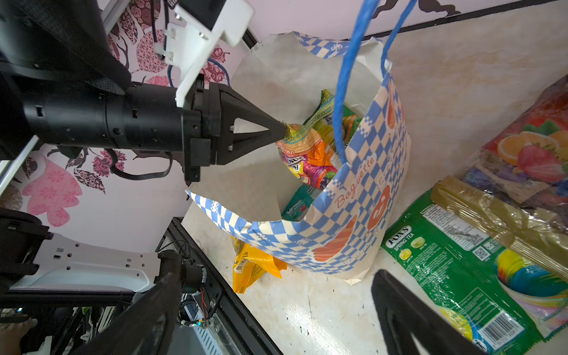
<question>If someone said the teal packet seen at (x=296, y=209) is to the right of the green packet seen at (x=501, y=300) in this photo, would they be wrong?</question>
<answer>Yes</answer>
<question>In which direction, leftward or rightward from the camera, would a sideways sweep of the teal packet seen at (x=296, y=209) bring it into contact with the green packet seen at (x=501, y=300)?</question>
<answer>Rightward</answer>
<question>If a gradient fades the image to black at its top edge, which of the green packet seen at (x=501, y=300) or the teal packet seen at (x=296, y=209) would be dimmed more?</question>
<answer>The teal packet</answer>
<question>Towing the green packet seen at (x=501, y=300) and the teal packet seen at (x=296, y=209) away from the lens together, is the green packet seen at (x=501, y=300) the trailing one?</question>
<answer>Yes</answer>
